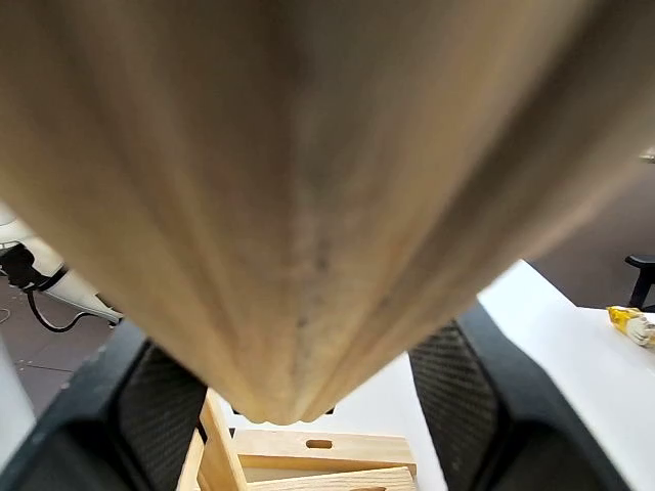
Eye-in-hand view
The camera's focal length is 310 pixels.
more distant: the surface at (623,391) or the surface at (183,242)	the surface at (623,391)
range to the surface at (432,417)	73 millimeters
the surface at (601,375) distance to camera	479 millimeters
